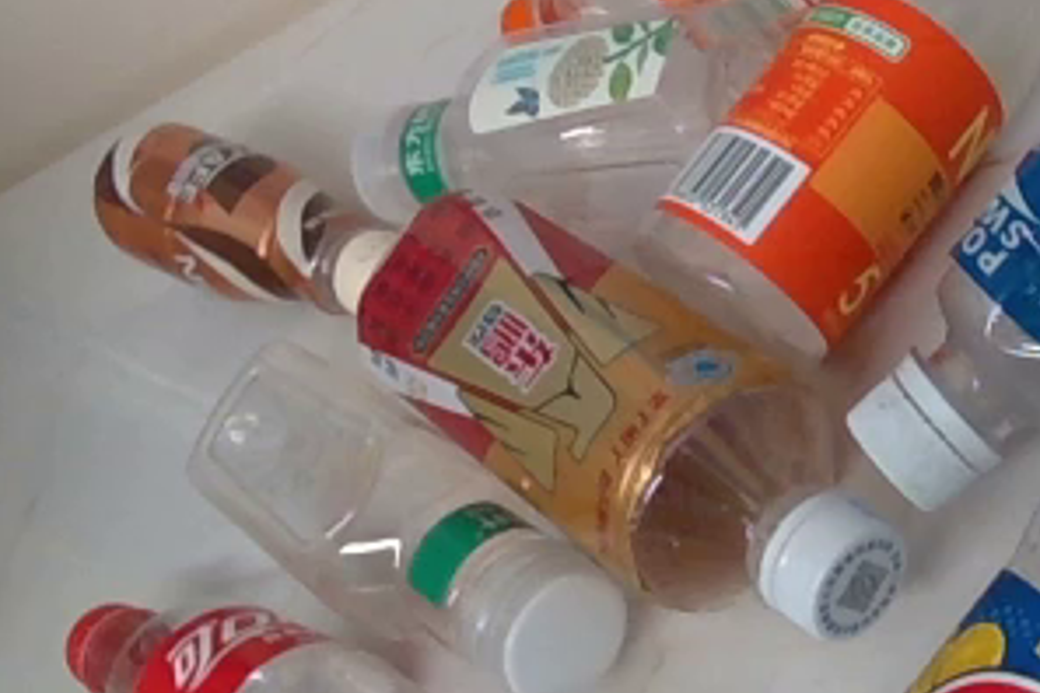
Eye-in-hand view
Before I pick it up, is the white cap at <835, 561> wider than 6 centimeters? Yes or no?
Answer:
No.
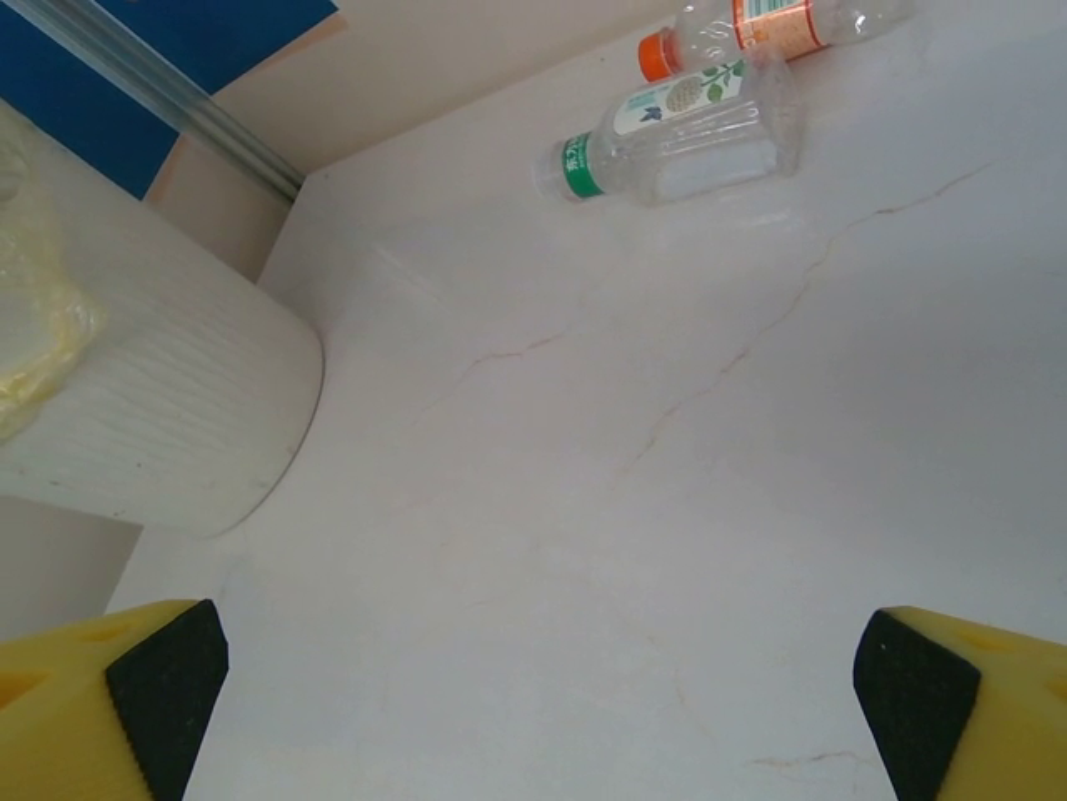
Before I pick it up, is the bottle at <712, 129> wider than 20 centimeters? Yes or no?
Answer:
No.
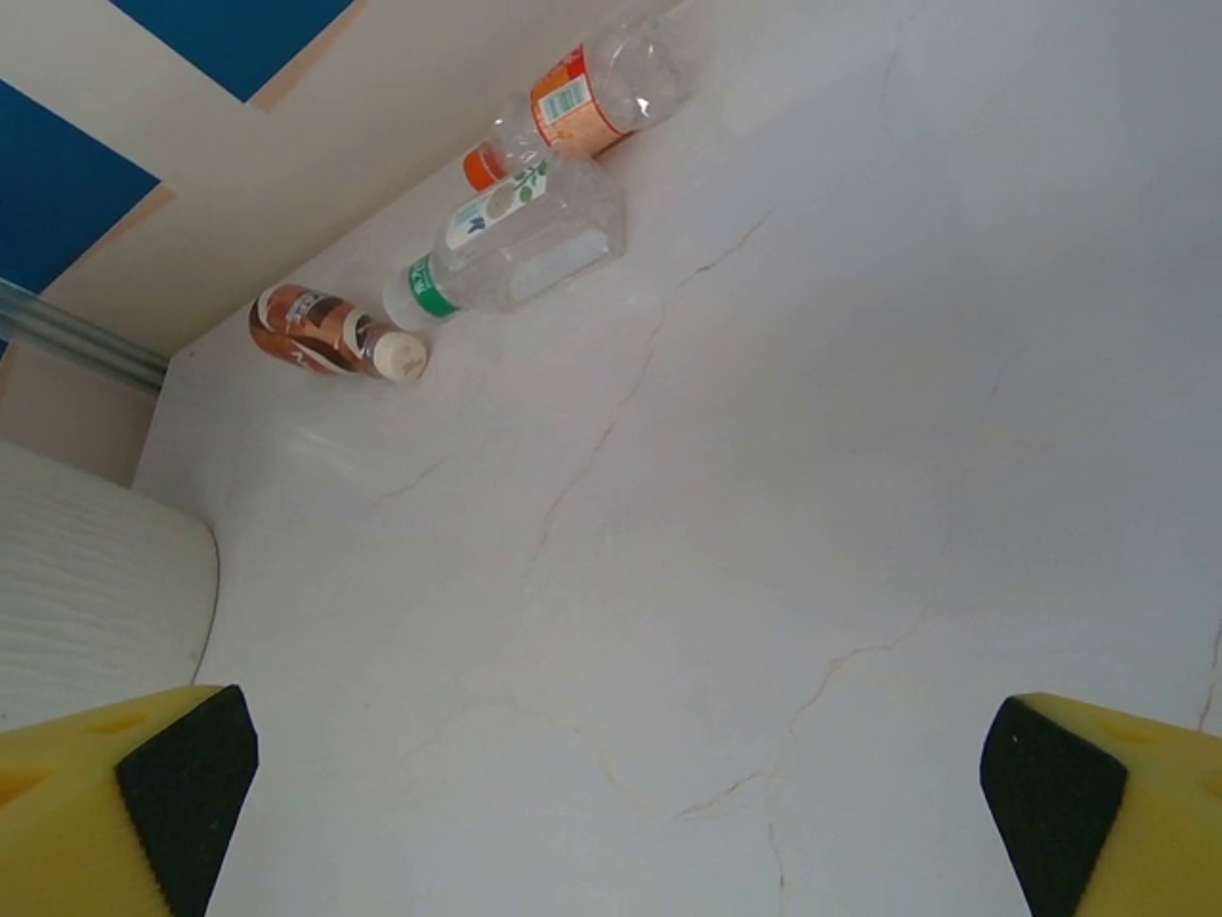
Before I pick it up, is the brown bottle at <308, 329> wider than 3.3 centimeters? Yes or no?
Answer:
Yes.
